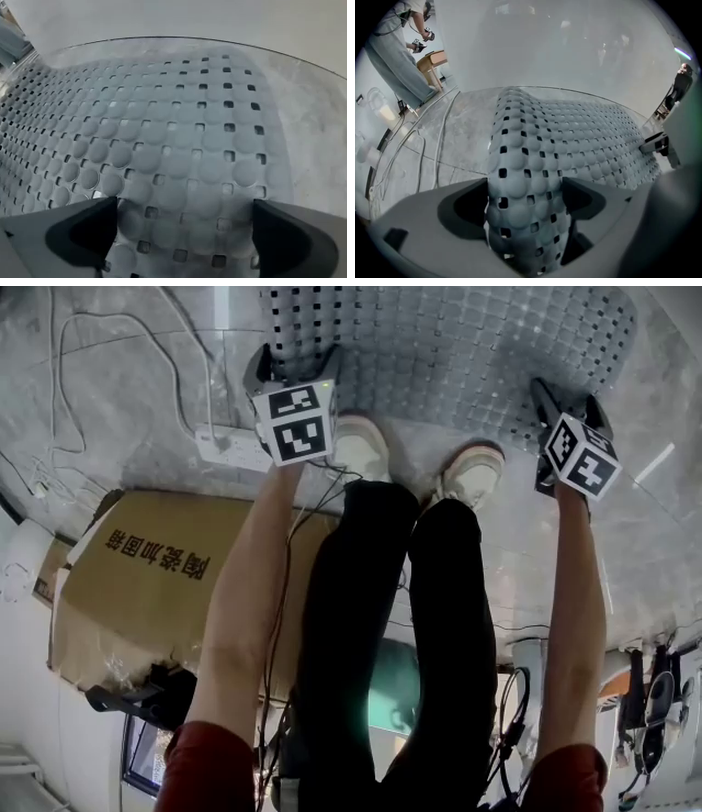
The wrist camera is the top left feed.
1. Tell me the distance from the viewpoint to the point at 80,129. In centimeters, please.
~12.8 centimeters
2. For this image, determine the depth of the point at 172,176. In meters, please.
~0.101 meters
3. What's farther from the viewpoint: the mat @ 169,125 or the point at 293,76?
the point at 293,76
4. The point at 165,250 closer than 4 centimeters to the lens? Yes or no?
no
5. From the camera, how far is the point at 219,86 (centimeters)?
~12.4 centimeters
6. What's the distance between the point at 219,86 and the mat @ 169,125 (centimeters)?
~6.4 centimeters
